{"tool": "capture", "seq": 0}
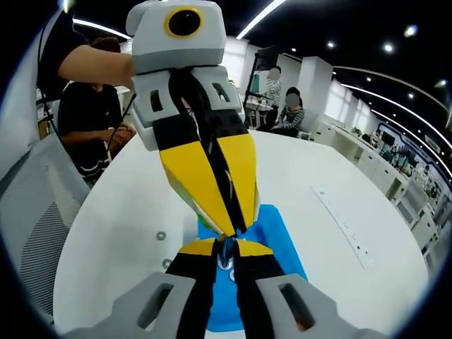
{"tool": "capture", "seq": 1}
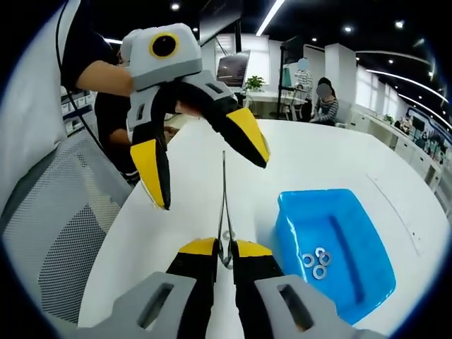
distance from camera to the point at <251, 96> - 192.7cm
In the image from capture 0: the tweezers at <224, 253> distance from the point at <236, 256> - 1.6cm
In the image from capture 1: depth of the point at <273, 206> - 22.0cm
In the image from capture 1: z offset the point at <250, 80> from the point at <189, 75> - 247.7cm
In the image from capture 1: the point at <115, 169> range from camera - 23.3cm
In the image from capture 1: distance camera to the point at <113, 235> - 16.3cm
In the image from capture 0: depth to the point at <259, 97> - 164.3cm
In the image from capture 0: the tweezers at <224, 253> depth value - 9.5cm
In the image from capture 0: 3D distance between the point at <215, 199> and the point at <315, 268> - 24.8cm
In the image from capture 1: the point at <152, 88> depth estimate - 11.8cm
